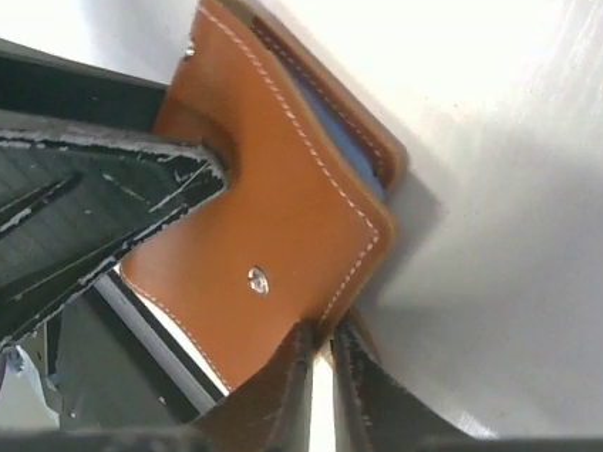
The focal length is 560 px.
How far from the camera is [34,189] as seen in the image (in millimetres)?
135

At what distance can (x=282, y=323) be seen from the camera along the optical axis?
153 millimetres

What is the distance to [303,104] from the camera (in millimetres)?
134

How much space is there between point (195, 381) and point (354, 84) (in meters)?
0.15

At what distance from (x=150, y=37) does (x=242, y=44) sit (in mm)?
65

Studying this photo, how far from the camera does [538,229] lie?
0.355ft

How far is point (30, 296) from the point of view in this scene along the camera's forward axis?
14.4 cm

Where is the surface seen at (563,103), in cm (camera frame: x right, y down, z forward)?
(4.7, -2.2, 10.0)

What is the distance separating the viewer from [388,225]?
12.4cm

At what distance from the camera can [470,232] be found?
4.70 inches

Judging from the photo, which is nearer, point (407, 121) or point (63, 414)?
point (407, 121)

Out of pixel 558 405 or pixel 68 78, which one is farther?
pixel 68 78

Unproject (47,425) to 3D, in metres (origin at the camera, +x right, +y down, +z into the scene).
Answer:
(-0.168, 0.132, 0.372)

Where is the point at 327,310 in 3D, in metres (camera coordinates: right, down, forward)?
(0.007, 0.021, 0.140)

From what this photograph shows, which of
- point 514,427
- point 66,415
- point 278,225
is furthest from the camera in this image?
point 66,415

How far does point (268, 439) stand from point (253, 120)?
3.51 inches

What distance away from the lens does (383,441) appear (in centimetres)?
7.2

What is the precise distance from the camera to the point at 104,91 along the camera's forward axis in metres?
0.17

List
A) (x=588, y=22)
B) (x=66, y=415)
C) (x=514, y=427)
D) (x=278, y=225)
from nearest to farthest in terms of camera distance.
(x=588, y=22)
(x=514, y=427)
(x=278, y=225)
(x=66, y=415)

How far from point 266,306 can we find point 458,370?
0.06 meters

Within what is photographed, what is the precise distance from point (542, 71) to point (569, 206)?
0.083 ft

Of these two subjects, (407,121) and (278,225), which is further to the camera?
(278,225)

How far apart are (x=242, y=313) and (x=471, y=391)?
70 millimetres
